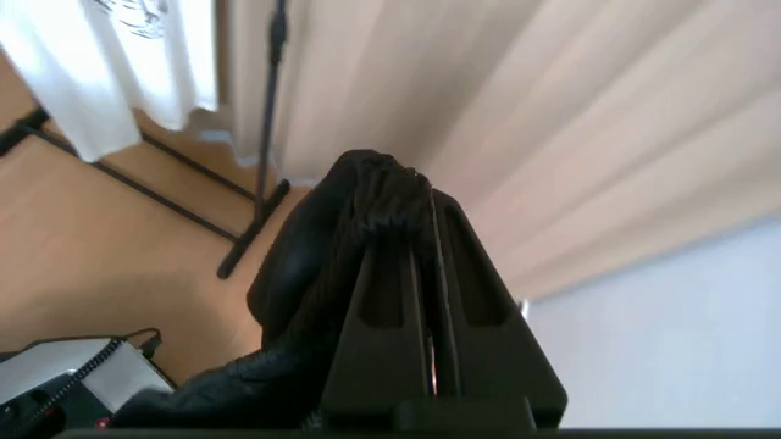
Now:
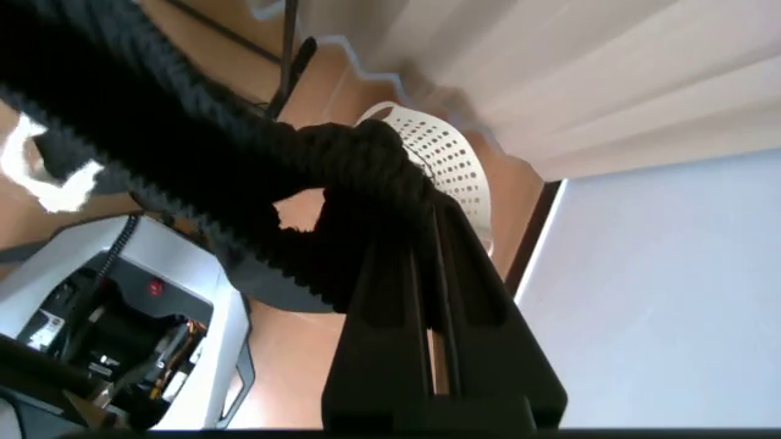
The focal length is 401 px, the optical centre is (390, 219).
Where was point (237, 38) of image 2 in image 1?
[221, 180]
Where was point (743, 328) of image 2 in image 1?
[711, 411]
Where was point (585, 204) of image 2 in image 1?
[547, 321]
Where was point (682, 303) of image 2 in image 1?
[651, 398]
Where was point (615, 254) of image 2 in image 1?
[581, 362]
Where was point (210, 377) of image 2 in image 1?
out of view
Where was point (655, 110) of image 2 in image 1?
[582, 219]
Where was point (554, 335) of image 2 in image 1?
out of view
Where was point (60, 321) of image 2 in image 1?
out of view
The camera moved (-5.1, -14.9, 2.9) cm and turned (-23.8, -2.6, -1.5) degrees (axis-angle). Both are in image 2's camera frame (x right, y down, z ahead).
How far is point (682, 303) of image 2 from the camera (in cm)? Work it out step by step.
Same point in image 1: (651, 398)
Lens distortion: small
Without the rotation = (651, 398) rotated by (23.8, 2.6, 1.5) degrees = (650, 230)
Shift in y = 230 - 303 = -73 px
Pixels from centre = 230 - 219 = 11 px
Depth = (focal length * move down - pixels from centre * move ahead) / shift = (401 * (-14.9) - 11 * 2.9) / (-73) = (-5974.9 - 31.9) / (-73) = -6006.8 / (-73) = 82.3 cm
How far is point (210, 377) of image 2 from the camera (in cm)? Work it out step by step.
Same point in image 1: out of view, so can't triangulate
Depth ~ 89.3 cm
